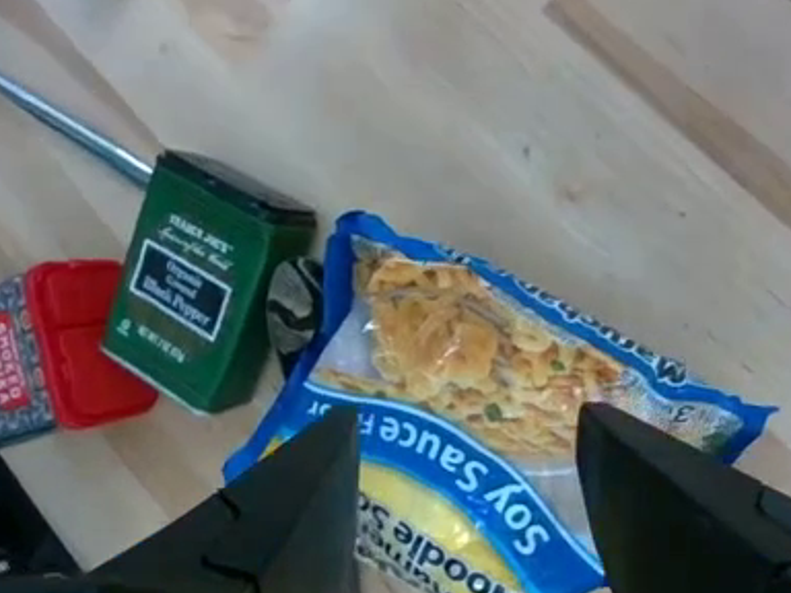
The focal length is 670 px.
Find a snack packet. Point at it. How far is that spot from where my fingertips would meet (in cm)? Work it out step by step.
Where the fingertips would meet: pixel (484, 441), depth ≈ 10.9 cm
Snack packet: pixel (466, 361), depth ≈ 18.2 cm
Ahead = object depth − fingertip depth = 18.2 − 10.9 = 7.3 cm
Right of the fingertips ≈ 0.2 cm
Down from the fingertips ≈ -0.9 cm
Straight-line distance = √(ahead² + right² + down²) = √(7.3² + 0.2² + (-0.9)²) = 7.4 cm
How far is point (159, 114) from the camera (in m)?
0.28
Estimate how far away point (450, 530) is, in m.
0.18
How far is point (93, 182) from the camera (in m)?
0.29
